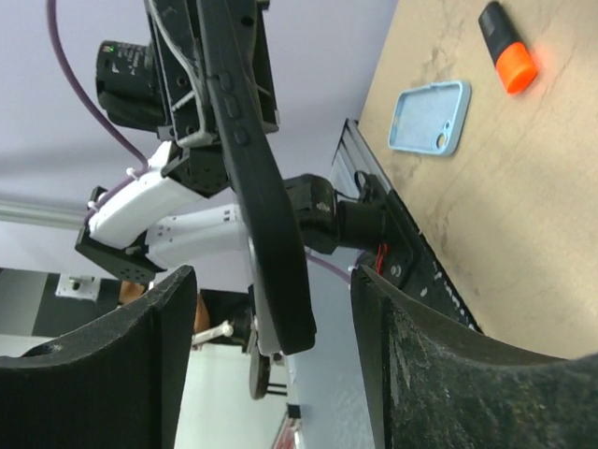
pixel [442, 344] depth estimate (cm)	7.6
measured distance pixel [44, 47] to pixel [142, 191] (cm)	39.5
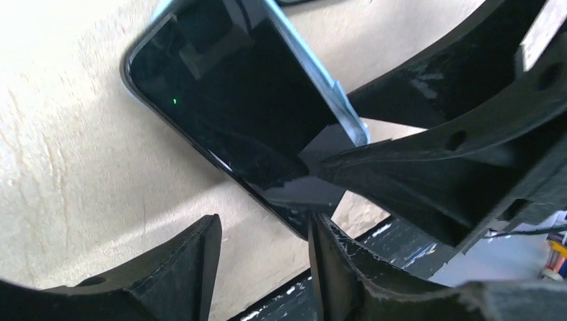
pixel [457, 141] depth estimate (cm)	11.3
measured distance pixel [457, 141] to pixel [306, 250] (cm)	14.7
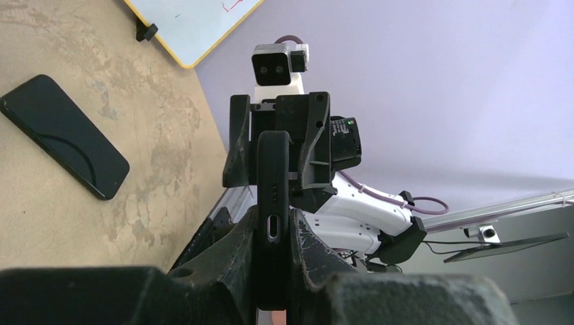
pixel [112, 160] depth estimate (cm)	37.6
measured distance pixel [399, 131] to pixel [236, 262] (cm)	74.4
